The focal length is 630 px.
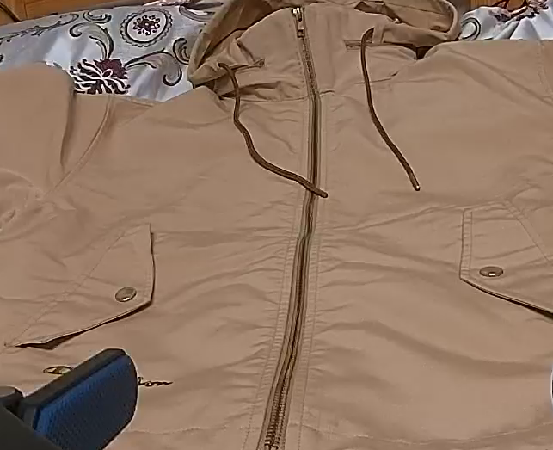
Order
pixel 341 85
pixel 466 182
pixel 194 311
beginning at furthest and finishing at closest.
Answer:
pixel 341 85, pixel 466 182, pixel 194 311

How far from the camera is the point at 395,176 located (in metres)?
0.499

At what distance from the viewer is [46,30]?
0.761 m

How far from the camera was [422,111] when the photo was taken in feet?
1.838

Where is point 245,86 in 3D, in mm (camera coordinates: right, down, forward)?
(-34, -147, 684)

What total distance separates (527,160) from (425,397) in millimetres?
260

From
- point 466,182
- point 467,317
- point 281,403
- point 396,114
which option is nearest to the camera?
point 281,403

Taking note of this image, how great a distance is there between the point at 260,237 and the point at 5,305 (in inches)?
7.57

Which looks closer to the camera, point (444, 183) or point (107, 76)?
point (444, 183)

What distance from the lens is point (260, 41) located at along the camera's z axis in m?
0.690

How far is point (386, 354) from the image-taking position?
33.1 cm

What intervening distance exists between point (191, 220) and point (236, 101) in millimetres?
204

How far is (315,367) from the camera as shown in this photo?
0.334 m

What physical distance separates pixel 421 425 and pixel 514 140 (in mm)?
305

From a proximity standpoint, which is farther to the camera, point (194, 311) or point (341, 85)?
point (341, 85)

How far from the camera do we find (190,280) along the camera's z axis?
437 mm

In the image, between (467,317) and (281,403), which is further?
(467,317)

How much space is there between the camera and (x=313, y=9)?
699 millimetres

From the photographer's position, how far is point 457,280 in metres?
0.386

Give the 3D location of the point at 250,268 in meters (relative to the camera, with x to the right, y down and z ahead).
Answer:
(-0.017, 0.030, 0.438)

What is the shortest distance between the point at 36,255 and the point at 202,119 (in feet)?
0.793

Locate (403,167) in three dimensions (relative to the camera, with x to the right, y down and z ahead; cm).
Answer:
(10.1, -4.6, 50.8)

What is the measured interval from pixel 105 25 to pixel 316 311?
0.560 metres
